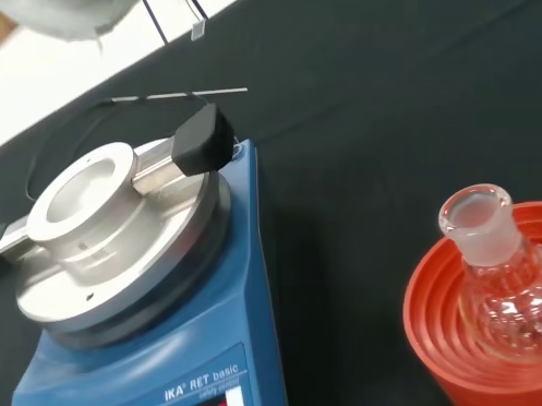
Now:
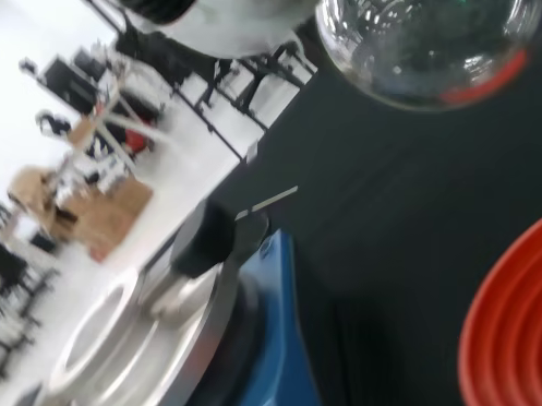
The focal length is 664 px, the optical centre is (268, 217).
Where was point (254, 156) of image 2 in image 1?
[200, 37]
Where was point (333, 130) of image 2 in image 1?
[291, 42]
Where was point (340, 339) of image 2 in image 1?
[276, 245]
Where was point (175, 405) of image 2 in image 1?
[154, 277]
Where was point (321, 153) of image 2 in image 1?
[275, 61]
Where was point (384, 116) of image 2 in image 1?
[346, 49]
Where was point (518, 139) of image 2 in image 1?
[466, 120]
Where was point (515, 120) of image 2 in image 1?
[467, 102]
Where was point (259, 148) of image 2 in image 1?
[205, 29]
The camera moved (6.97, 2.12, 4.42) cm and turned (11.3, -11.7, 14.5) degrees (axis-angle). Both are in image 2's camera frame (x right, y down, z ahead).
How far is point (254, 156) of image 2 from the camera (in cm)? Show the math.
Same point in image 1: (200, 37)
Lens distortion: small
With the camera's turn undone = (200, 37) rotated by (-11.3, 11.7, -14.5) degrees = (310, 177)
Shift in x = 310 − 254 = 56 px
Pixels from centre = 310 − 268 = 42 px
Depth = (focal length × move right − pixels from centre × move ahead) ÷ shift = (664 × 6.97 − 42 × 4.42) ÷ 56 = (4628.08 − 185.64) ÷ 56 = 4442.44 ÷ 56 = 79.3 cm
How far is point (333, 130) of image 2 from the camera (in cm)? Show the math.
Same point in image 1: (291, 42)
Lens distortion: small
With the camera's turn undone = (291, 42) rotated by (-11.3, 11.7, -14.5) degrees = (397, 156)
Shift in x = 397 − 333 = 64 px
Pixels from centre = 397 − 268 = 129 px
Depth = (focal length × move right − pixels from centre × move ahead) ÷ shift = (664 × 6.97 − 129 × 4.42) ÷ 64 = (4628.08 − 570.18) ÷ 64 = 4057.9 ÷ 64 = 63.4 cm
